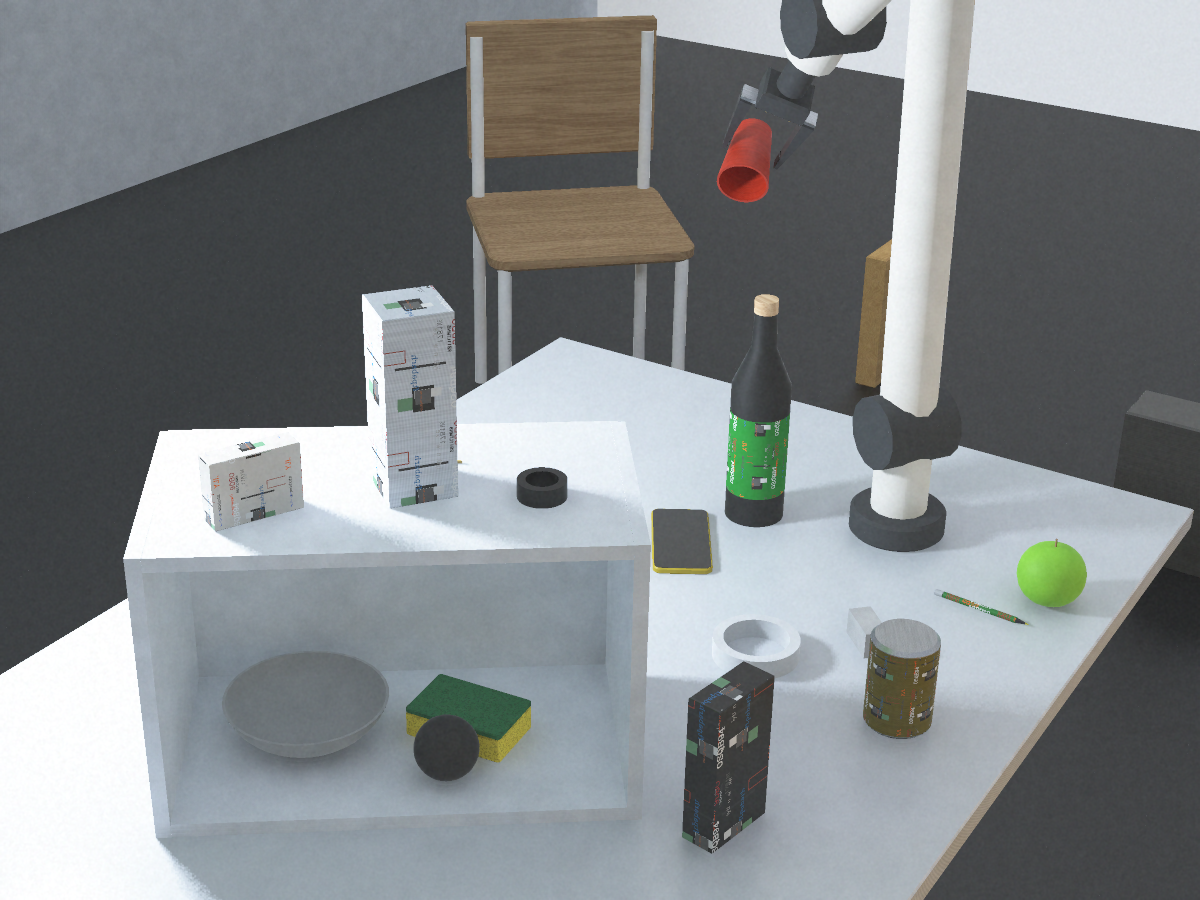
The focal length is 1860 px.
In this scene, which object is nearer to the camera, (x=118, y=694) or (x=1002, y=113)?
(x=118, y=694)

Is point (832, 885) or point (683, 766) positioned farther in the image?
point (683, 766)

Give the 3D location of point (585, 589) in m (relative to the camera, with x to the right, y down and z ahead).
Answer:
(-0.016, 0.152, 2.030)

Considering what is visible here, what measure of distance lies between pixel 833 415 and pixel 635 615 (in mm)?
1009

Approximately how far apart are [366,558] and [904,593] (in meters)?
0.808

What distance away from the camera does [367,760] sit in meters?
1.912

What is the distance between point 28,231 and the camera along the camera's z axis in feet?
17.140

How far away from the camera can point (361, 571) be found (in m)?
1.997

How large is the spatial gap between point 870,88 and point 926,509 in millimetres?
4518

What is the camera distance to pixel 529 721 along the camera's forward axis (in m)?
1.957

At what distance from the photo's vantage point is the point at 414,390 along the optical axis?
1.722 meters

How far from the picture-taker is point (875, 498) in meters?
2.355

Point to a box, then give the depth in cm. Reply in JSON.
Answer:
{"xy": [411, 395], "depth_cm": 172.3}

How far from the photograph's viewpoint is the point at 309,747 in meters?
1.861

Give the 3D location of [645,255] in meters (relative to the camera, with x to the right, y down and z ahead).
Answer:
(0.095, -0.407, 3.891)

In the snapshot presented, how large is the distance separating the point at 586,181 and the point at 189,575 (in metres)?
3.844

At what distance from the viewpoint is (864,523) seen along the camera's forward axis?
7.690 ft

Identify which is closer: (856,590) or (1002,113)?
(856,590)
